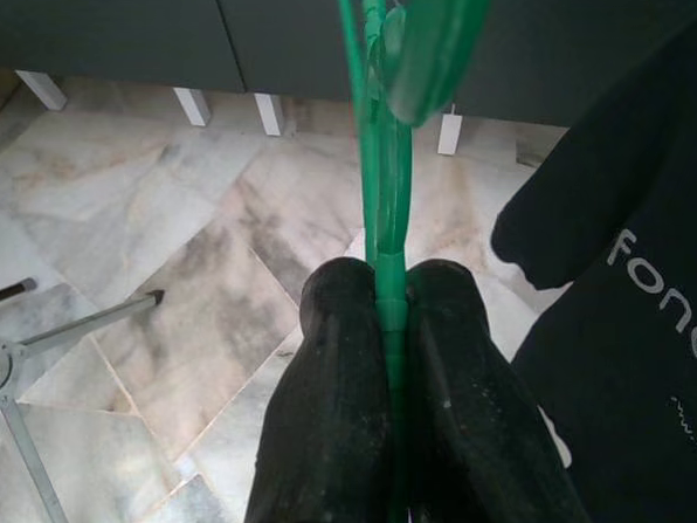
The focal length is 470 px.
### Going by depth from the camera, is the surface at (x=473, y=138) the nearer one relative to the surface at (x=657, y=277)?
No

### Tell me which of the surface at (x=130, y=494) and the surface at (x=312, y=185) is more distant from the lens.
The surface at (x=312, y=185)

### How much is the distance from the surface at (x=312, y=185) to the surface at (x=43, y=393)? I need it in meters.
0.648 metres

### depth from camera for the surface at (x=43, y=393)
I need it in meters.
0.857 metres

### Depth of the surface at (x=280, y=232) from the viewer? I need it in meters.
0.959 metres

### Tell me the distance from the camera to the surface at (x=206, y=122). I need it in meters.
1.105 metres

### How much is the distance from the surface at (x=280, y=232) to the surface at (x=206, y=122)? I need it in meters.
0.361 metres

